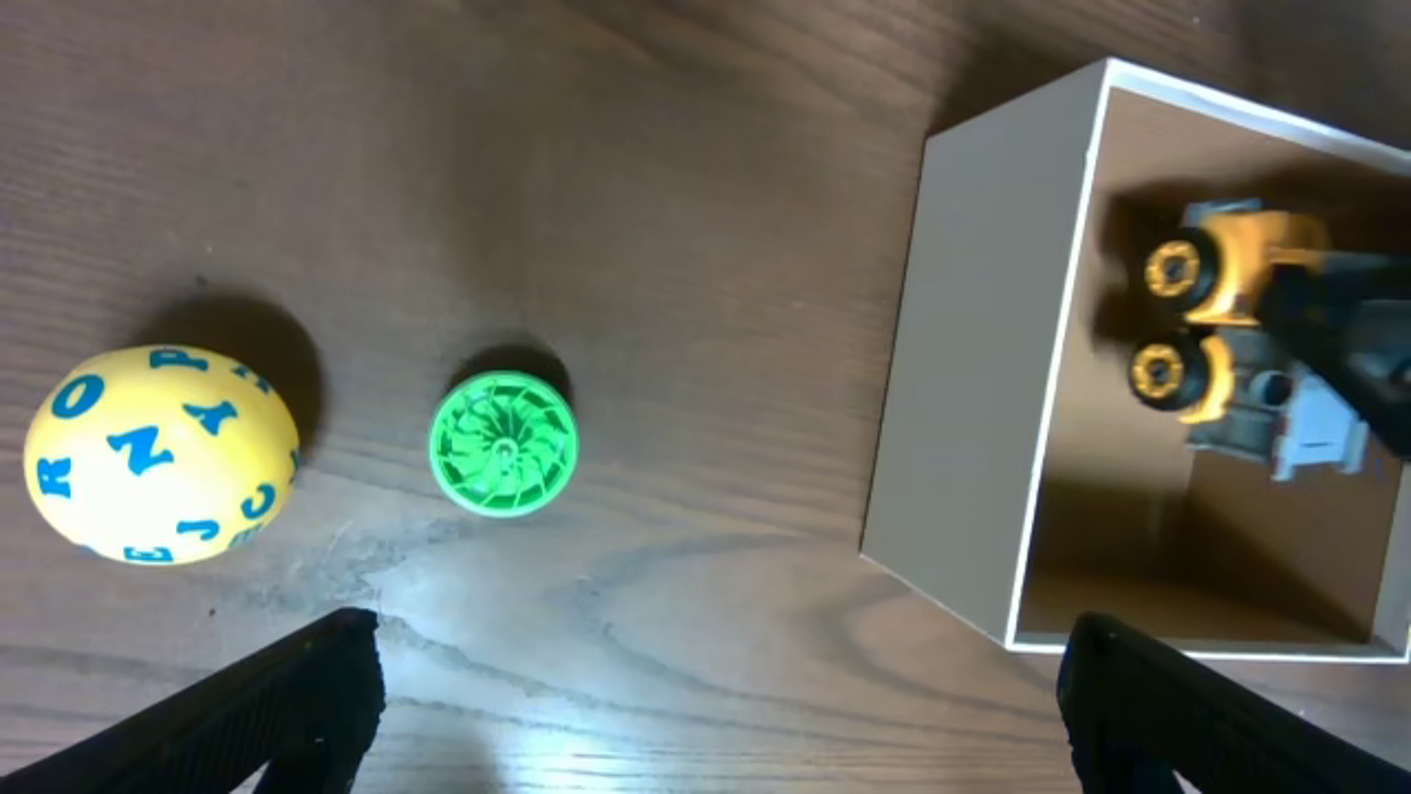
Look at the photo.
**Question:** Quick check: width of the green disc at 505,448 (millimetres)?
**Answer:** 51 millimetres.

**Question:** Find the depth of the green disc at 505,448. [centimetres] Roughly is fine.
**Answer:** 25 centimetres.

